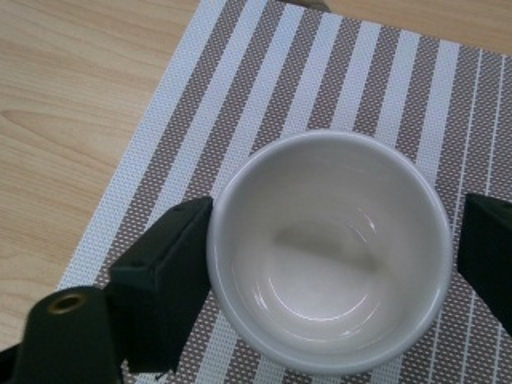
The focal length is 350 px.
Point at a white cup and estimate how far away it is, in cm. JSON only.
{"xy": [330, 237], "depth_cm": 10.2}
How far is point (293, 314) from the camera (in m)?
0.096
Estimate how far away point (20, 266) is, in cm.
15.3
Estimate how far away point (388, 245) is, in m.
0.096
